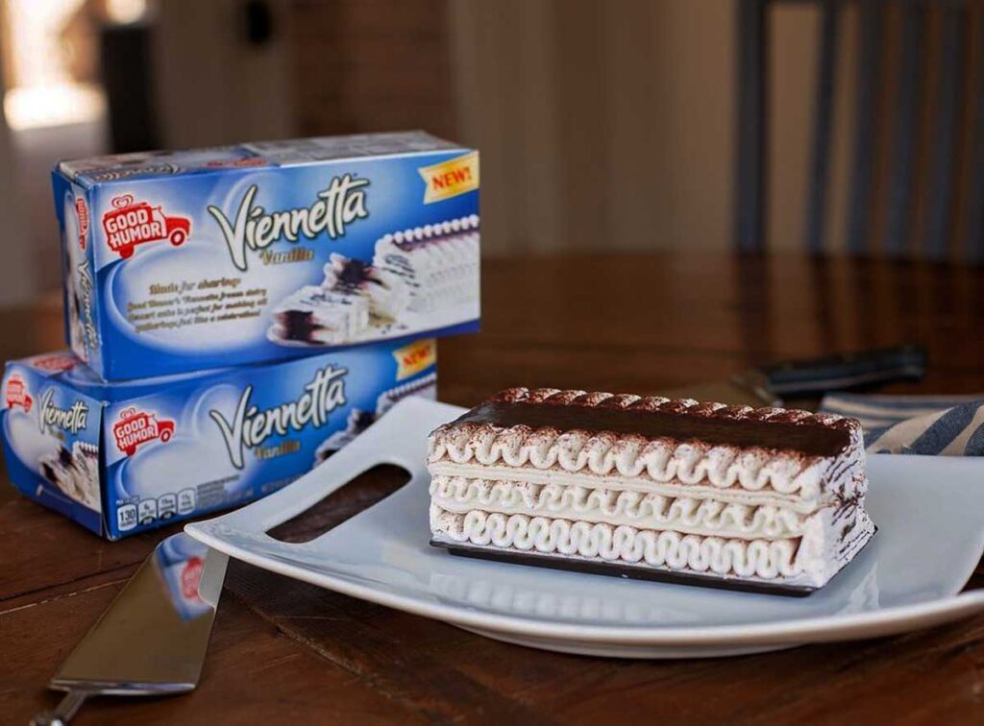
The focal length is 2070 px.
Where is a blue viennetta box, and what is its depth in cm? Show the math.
Pixel: (265, 250)
Edge pixels: (65, 274), (479, 227)
Apparent span = √((479 - 65)² + (274 - 227)²) = 417 px
Physical span ≈ 20.5 cm
Depth = focal length · physical span / apparent span = 2070 · 20.5 / 417 = 101.8 cm
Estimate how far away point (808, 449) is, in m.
0.829
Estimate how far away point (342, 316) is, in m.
1.047
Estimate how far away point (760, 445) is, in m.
0.836
